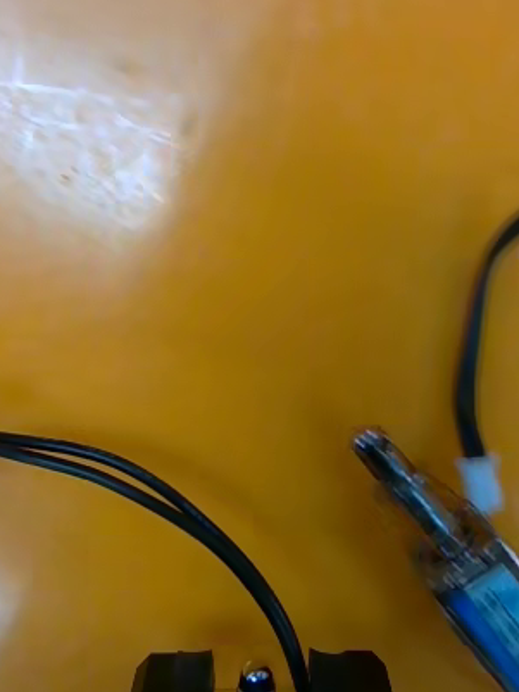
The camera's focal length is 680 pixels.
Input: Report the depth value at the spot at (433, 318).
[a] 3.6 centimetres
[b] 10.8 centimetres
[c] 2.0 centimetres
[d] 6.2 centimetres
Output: b
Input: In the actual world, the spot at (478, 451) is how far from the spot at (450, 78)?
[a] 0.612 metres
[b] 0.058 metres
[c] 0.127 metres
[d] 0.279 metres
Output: b
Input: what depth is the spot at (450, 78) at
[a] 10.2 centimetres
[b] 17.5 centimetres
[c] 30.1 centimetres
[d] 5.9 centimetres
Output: a
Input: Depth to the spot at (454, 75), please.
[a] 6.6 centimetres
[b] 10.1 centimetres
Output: b
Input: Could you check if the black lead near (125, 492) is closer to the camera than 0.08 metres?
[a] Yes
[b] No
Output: b
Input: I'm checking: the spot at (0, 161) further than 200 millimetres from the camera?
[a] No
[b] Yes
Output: a
